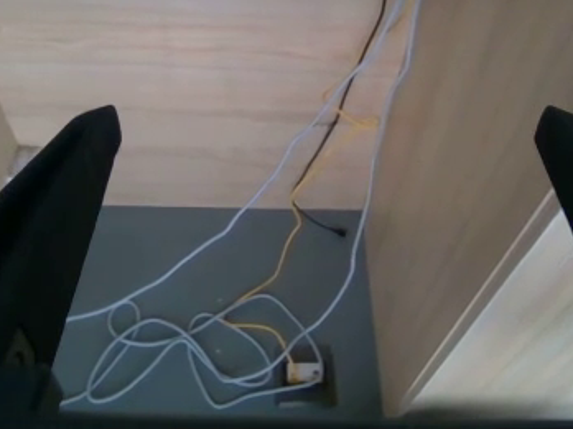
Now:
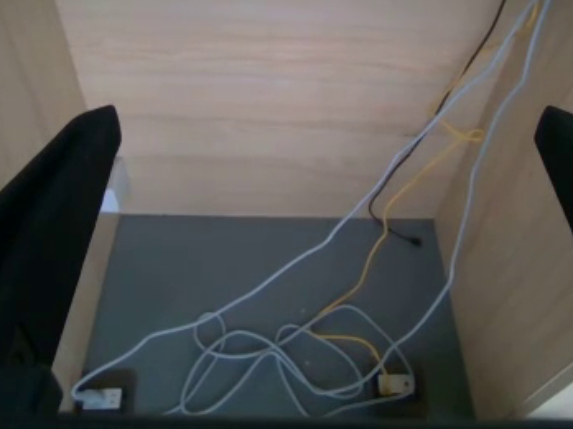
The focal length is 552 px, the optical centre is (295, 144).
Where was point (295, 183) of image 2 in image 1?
[214, 172]
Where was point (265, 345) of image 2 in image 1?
[177, 334]
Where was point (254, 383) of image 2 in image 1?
[162, 371]
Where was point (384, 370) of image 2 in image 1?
[290, 358]
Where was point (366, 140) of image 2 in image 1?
[277, 129]
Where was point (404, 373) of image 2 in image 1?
[312, 362]
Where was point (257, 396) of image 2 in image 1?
[164, 384]
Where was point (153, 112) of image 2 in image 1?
[61, 101]
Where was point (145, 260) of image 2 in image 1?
hidden
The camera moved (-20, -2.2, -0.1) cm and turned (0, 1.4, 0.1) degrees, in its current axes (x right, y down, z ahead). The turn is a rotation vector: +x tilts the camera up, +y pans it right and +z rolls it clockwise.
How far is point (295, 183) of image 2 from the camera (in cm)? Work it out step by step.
Same point in image 1: (214, 172)
Lens distortion: small
Without the rotation = (214, 172) rotated by (0, -1.4, -0.1) degrees = (200, 172)
Parallax in x = 200 - 295 = -95 px
Pixels from centre = 200 - 295 = -95 px
Depth = (focal length * move right - pixels from centre * move ahead) / parallax = (552 * (-20) - (-95) * (-0.1)) / (-95) = (-11040 - 9.5) / (-95) = -11049.5 / (-95) = 116.3 cm
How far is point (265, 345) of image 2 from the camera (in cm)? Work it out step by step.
Same point in image 1: (177, 334)
Lens distortion: small
Without the rotation = (177, 334) rotated by (0, -1.4, -0.1) degrees = (163, 335)
Parallax in x = 163 - 265 = -102 px
Pixels from centre = 163 - 295 = -132 px
Depth = (focal length * move right - pixels from centre * move ahead) / parallax = (552 * (-20) - (-132) * (-0.1)) / (-102) = (-11040 - 13.2) / (-102) = -11053.2 / (-102) = 108.4 cm
